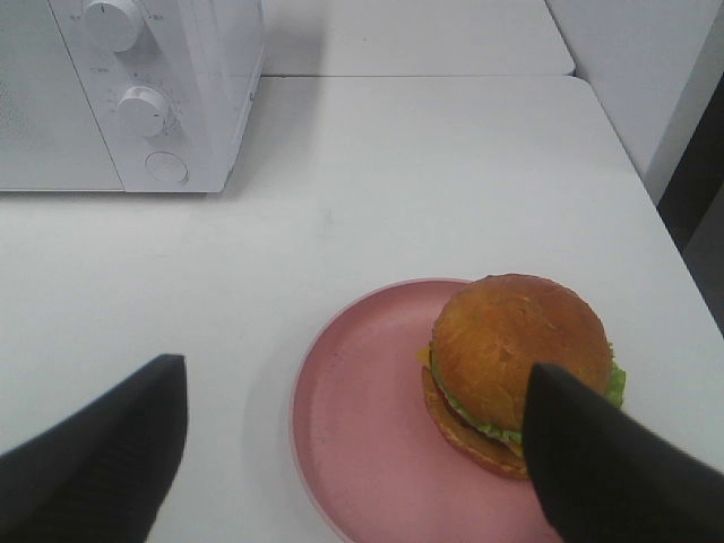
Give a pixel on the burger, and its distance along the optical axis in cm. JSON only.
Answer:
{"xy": [515, 345], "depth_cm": 30.1}

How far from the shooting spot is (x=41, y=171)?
0.517m

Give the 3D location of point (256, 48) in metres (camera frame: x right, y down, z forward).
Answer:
(-0.123, -0.234, 0.658)

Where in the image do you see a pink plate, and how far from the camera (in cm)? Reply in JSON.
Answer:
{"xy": [362, 420], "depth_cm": 37.2}

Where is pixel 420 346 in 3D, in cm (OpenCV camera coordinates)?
(4.2, 7.1, 41.2)

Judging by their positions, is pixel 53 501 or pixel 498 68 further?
pixel 498 68

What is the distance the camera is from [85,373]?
41.2 cm

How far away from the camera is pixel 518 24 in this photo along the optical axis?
0.791 metres

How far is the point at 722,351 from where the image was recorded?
419 millimetres

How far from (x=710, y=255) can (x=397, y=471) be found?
1.088m

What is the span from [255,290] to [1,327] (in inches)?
7.69

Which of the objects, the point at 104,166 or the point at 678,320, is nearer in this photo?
the point at 678,320

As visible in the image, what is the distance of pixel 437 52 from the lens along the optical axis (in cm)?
74.1

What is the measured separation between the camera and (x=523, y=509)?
0.332 meters

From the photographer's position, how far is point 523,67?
712mm

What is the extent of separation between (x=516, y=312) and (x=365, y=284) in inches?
6.87

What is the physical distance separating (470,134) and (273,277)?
281mm

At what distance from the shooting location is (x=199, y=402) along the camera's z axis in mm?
394

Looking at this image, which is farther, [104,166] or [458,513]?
[104,166]
